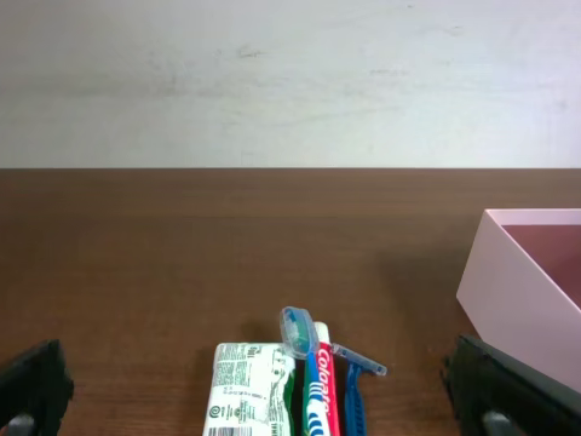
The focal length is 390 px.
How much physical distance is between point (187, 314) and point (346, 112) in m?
0.389

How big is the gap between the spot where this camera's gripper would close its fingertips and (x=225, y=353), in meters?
0.190

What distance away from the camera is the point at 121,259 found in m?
0.407

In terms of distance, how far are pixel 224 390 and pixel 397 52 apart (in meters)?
0.494

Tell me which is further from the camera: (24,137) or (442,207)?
(24,137)

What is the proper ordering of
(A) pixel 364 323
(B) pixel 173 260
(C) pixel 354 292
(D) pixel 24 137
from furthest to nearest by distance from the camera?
(D) pixel 24 137
(B) pixel 173 260
(C) pixel 354 292
(A) pixel 364 323

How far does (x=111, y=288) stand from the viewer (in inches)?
14.50

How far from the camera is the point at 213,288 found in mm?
374

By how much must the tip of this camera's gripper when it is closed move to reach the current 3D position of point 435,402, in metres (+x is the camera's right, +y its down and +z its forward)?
(0.108, 0.094, 0.184)

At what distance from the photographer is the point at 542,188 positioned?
23.04 inches

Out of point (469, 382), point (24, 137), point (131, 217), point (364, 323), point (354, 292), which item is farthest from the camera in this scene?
point (24, 137)

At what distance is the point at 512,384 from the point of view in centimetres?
7.5

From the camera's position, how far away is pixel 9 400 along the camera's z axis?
0.069 m

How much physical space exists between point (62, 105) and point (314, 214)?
416 mm

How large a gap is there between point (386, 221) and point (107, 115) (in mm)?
437

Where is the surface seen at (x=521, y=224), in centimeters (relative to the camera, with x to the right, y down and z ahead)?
(18.8, 0.5, 33.3)

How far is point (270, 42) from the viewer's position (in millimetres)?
540

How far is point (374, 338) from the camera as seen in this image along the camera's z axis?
0.327 meters

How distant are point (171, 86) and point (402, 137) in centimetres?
35.5

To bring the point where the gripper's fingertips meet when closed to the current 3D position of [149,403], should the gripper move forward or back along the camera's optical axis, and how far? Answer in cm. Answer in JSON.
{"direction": "forward", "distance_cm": 17.1}

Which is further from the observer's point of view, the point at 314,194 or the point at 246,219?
the point at 314,194

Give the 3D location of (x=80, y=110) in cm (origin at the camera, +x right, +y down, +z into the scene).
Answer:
(-32.0, -16.3, 57.4)

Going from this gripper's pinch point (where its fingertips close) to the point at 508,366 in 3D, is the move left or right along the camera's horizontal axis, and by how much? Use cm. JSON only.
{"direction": "right", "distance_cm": 5.0}

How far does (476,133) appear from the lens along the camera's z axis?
61.4 centimetres

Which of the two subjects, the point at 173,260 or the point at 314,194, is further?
the point at 314,194

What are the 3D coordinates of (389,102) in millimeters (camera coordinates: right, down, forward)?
(143, -169, 587)

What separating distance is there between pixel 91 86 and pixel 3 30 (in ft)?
0.438
